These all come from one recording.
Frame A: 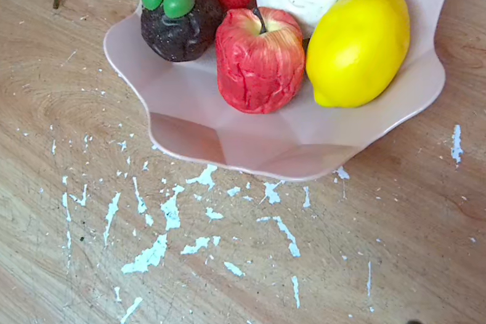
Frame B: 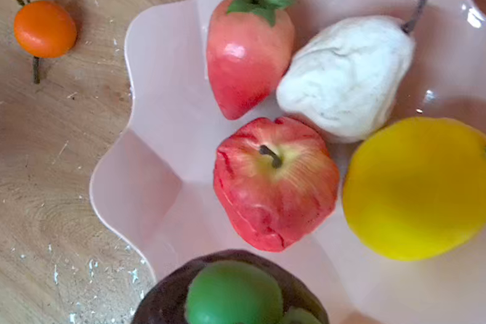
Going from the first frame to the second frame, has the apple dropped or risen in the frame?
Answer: Dropped.
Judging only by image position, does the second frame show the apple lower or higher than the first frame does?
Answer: Lower.
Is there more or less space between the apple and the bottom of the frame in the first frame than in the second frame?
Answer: More.
